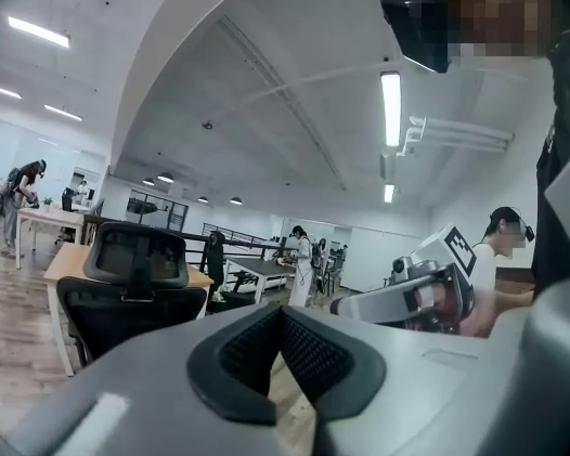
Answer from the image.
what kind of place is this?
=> An open indoor office or workshop space
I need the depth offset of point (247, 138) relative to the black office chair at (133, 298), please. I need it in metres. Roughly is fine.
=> ~3.4 m
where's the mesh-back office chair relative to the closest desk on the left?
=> The chair is right next to the desk, in front of it from the camera's view.
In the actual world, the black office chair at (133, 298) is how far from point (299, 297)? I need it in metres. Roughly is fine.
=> ~2.6 m
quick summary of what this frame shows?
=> A wide-angle view past a dark two-jaw gripper into a bright room with desks, a black office chair and several people standing or working, some wearing headgear.
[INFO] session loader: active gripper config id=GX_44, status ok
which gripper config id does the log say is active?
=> The active gripper config id is GX_44.
